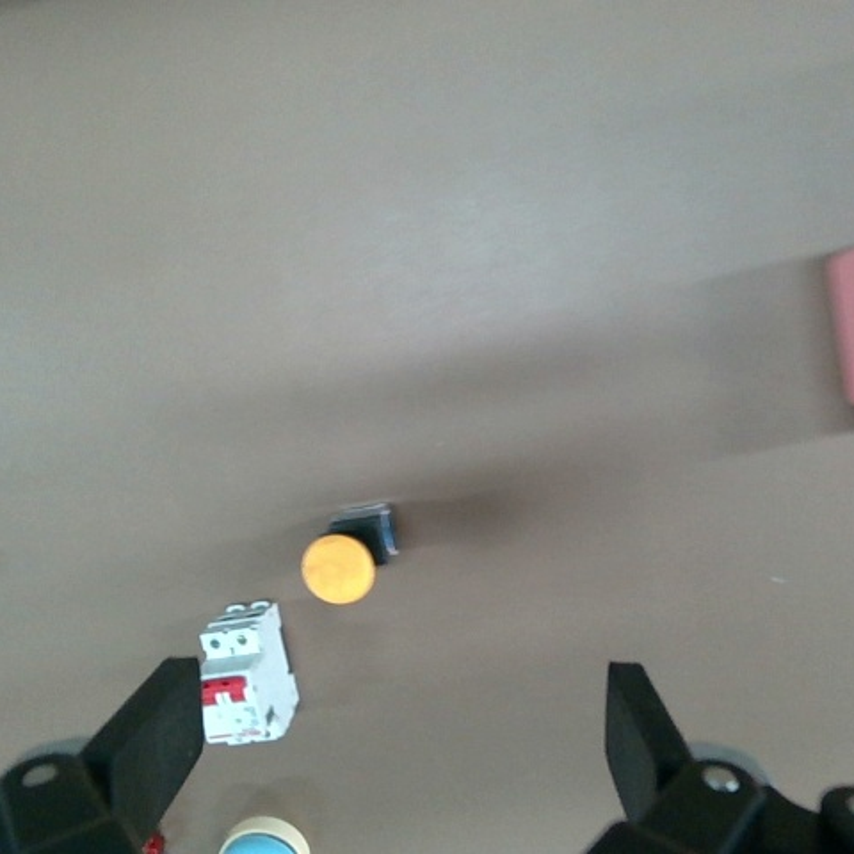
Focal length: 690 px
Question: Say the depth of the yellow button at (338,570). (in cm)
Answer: Roughly 37 cm

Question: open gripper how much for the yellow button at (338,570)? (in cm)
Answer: Roughly 4 cm

